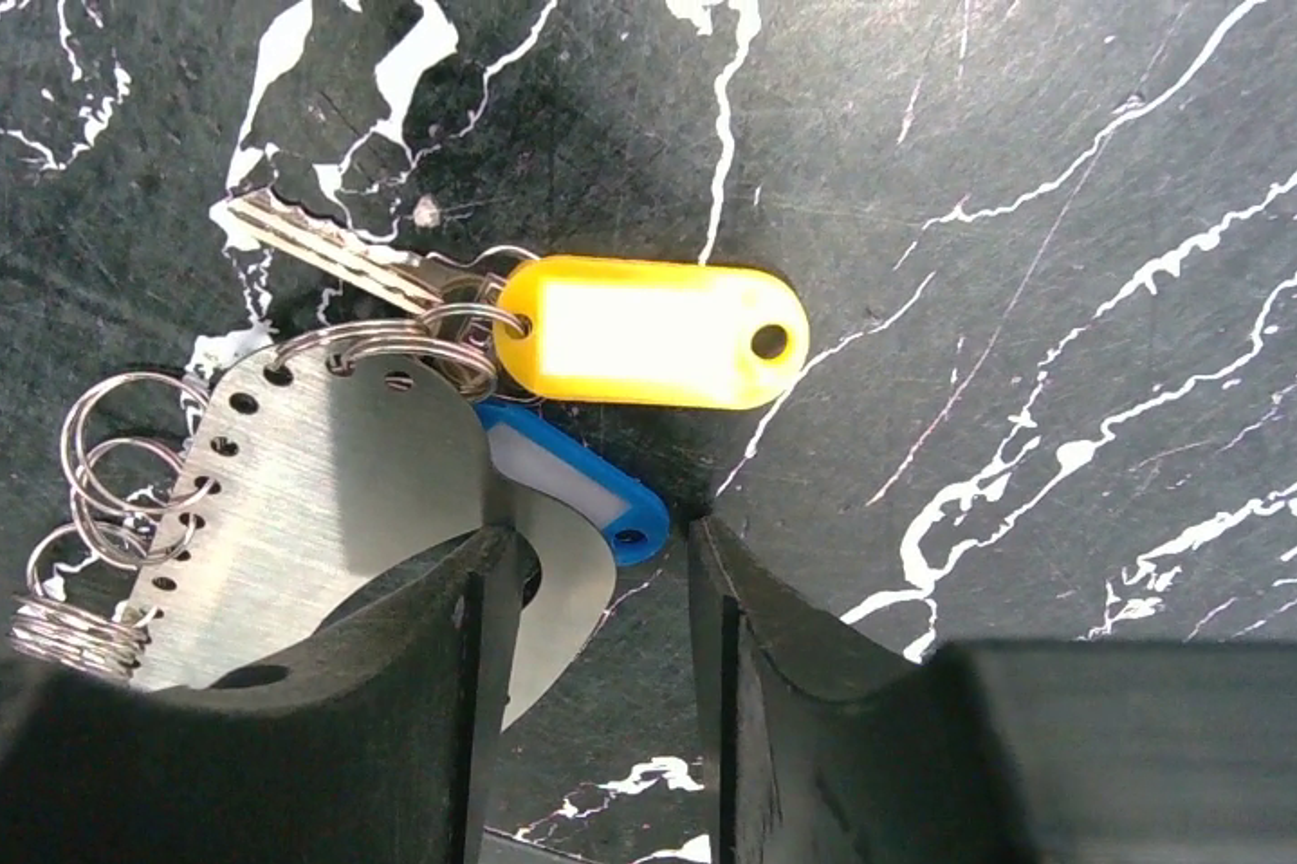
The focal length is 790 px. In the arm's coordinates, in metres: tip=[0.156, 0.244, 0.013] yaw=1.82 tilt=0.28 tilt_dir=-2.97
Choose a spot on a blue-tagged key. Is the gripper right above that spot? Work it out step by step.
Blue-tagged key: pixel (542, 459)
Where the gripper would land: (600, 533)
Offset right in the picture ≈ -0.010 m
Offset up in the picture ≈ 0.019 m
Picture right, in the arm's axes = (cos(yaw), sin(yaw)) = (cos(1.82), sin(1.82)) = (-0.247, 0.969)
Picture up, in the arm's axes = (-sin(yaw), cos(yaw)) = (-0.969, -0.247)
Move = offset right × picture right + offset up × picture up = -0.010 × (-0.247, 0.969) + 0.019 × (-0.969, -0.247) = (-0.016, -0.014) m
Goal = tip + move = (0.156, 0.244) + (-0.016, -0.014) = (0.140, 0.230) m
Length of the move = √((-0.016)² + (-0.014)²) = 0.021 m
Lined up (within 0.02 m)? 0.021 ≥ 0.02, so no
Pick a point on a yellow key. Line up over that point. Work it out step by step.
Yellow key: pixel (653, 332)
Where the gripper would land: (600, 533)
Offset right in the picture ≈ 0.008 m
Offset up in the picture ≈ 0.045 m
Picture right, in the arm's axes = (cos(yaw), sin(yaw)) = (cos(1.82), sin(1.82)) = (-0.247, 0.969)
Picture up, in the arm's axes = (-sin(yaw), cos(yaw)) = (-0.969, -0.247)
Move = offset right × picture right + offset up × picture up = 0.008 × (-0.247, 0.969) + 0.045 × (-0.969, -0.247) = (-0.046, -0.003) m
Goal = tip + move = (0.156, 0.244) + (-0.046, -0.003) = (0.110, 0.241) m
Length of the move = √((-0.046)² + (-0.003)²) = 0.046 m
Already lined up (within 0.02 m)? 0.046 ≥ 0.02, so no
